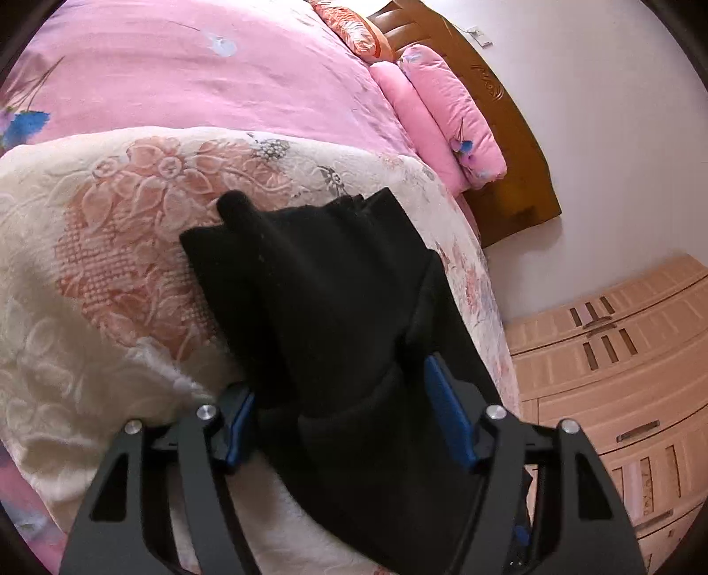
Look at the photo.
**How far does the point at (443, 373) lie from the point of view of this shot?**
~95 mm.

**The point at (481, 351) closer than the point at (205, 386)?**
No.

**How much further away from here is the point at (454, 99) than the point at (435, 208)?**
~448 mm.

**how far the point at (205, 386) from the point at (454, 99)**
~1137 mm.

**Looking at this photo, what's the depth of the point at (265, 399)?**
~83 mm.

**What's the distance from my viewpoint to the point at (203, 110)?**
~201 mm.

